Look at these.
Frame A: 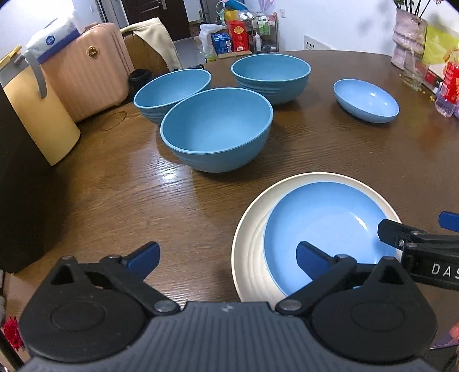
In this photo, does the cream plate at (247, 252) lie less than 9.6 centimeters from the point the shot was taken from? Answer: No
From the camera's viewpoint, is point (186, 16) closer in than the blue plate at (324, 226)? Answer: No
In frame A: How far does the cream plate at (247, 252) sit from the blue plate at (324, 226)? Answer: 9.3 centimeters
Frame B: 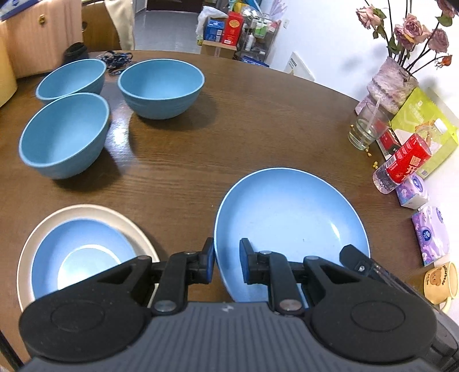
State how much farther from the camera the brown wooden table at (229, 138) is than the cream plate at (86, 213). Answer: 15.7 centimeters
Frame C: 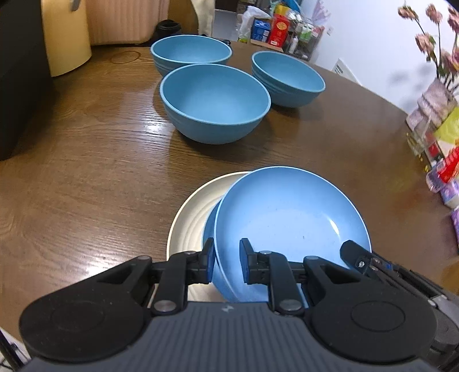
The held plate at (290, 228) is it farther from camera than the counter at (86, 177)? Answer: No
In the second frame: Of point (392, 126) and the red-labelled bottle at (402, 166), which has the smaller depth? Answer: The red-labelled bottle at (402, 166)
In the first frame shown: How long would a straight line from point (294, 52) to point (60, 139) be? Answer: 73.5 centimeters
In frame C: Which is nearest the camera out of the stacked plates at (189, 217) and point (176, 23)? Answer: The stacked plates at (189, 217)
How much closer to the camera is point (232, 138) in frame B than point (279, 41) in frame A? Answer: 130.6 centimeters
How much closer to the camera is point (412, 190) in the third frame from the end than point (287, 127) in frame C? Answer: 13.0 centimeters
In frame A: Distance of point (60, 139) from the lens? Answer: 39.0 centimeters
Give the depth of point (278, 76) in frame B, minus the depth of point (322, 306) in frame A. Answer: 52.1 centimeters
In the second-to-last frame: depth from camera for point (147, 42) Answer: 218.1 centimeters
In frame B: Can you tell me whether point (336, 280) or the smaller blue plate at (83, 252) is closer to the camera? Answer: Point (336, 280)
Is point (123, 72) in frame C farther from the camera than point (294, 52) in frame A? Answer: No
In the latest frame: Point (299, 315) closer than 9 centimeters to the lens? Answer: Yes
